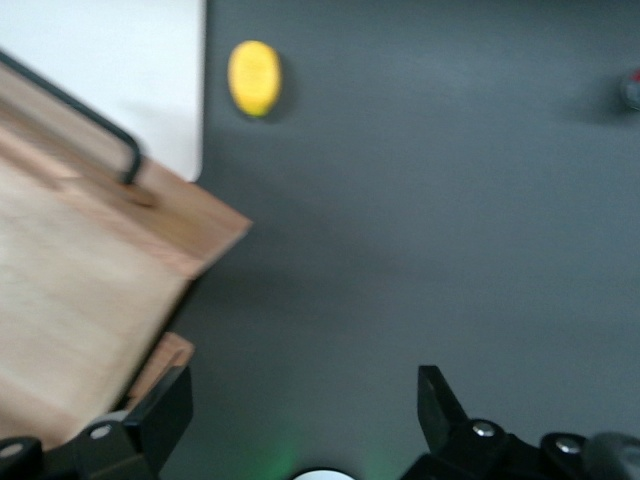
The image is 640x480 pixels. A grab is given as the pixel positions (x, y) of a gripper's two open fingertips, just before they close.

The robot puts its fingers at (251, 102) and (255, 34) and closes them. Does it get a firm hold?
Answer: No

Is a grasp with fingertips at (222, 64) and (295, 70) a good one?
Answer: Yes

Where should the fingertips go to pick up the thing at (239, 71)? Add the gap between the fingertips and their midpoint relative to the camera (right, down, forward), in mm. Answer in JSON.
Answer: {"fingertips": [[229, 80], [287, 81]], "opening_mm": 72, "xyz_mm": [-82, -196, 474]}

